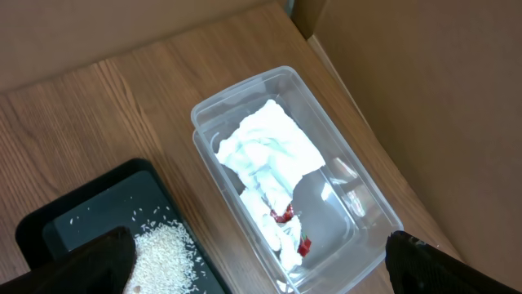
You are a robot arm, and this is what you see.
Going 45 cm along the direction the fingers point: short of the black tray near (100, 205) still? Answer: No.
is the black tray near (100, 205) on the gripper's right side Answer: No.
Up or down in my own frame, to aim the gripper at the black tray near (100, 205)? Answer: Down.
